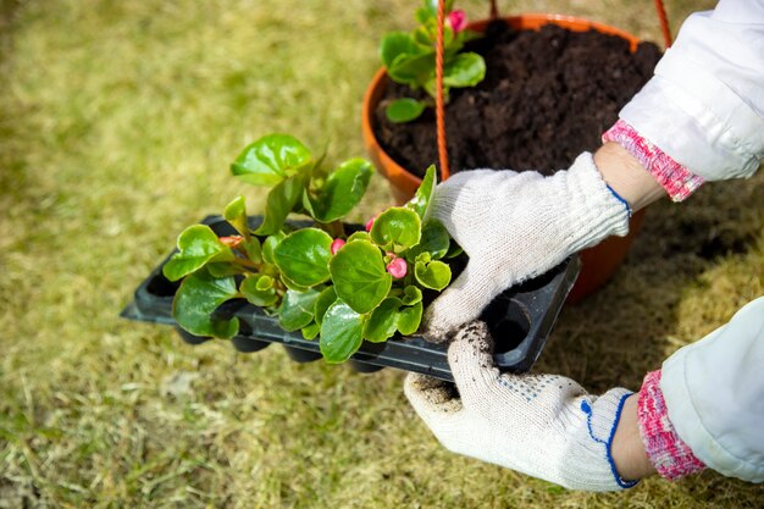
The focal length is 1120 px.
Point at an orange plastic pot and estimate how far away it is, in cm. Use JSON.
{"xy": [410, 182], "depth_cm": 91.1}
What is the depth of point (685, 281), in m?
1.021
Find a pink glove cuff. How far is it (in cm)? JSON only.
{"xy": [663, 433], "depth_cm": 69.7}
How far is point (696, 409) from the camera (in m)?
0.670
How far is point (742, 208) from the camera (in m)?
1.078
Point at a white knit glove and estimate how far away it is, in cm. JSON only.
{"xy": [521, 418], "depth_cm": 74.4}
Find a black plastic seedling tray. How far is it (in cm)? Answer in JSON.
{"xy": [411, 352], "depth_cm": 79.1}
